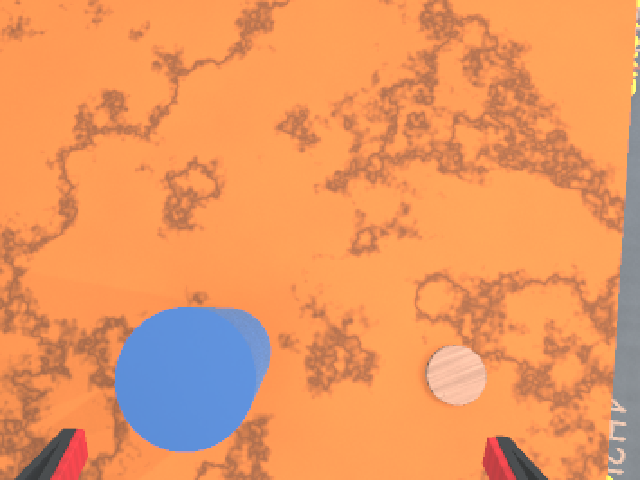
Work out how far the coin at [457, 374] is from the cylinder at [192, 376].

Best guess: 98 millimeters.

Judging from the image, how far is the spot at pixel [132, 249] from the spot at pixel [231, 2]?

Roughly 94 millimeters in a straight line.

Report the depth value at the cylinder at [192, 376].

106 millimeters from the camera.

